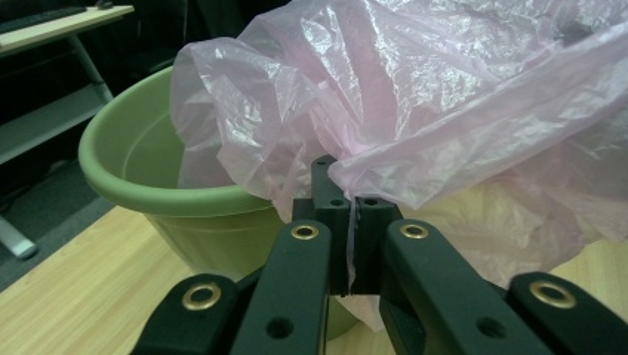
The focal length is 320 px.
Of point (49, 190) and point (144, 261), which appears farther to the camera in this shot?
point (49, 190)

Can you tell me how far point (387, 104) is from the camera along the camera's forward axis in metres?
0.115

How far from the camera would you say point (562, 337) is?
0.164 feet

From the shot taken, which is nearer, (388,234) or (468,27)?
(388,234)

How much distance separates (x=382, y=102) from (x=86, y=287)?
39.2 centimetres

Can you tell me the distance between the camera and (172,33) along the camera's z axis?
1886 millimetres

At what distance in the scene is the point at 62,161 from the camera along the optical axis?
185.8 cm

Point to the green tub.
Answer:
(156,184)

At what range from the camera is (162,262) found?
1.198 ft

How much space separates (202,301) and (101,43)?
221.6cm

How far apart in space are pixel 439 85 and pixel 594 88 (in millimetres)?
44

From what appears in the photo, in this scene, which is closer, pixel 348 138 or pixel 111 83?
pixel 348 138

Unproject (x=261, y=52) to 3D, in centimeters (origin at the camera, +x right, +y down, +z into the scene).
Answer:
(-2.4, -5.7, 14.6)

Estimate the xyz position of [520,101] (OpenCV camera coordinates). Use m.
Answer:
(0.062, -0.023, 0.096)

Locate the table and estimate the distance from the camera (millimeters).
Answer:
(67,295), 347 millimeters

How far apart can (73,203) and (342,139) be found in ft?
6.219

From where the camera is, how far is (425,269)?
64 millimetres

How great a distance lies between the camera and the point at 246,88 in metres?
0.128

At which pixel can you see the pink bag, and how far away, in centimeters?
(445, 111), 10.1 centimeters

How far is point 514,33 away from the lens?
129mm
